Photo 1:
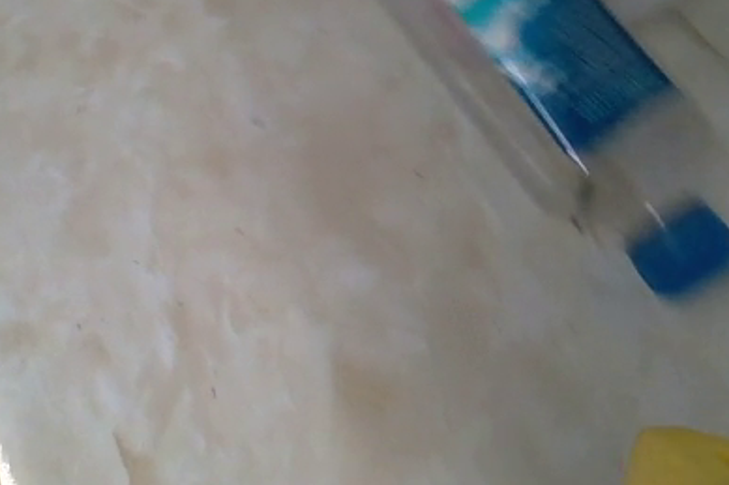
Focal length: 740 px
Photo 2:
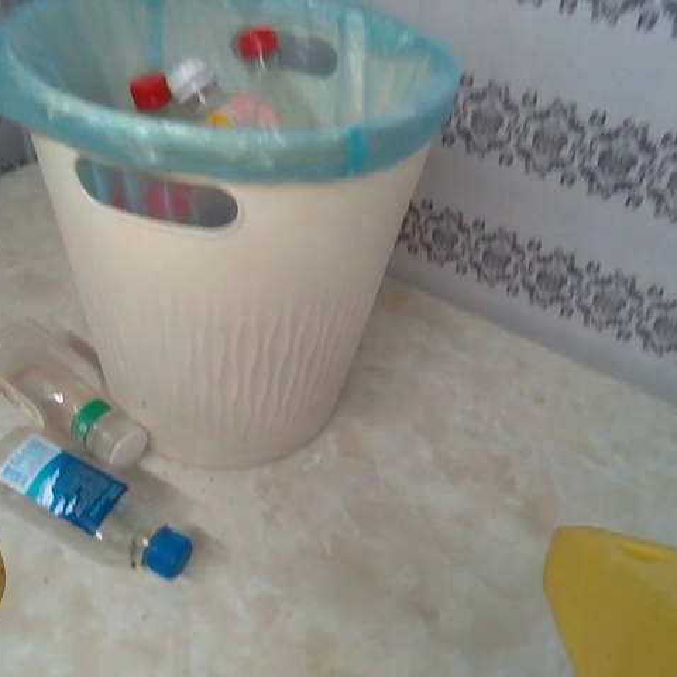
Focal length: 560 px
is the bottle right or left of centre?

left

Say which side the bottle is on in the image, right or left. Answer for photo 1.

right

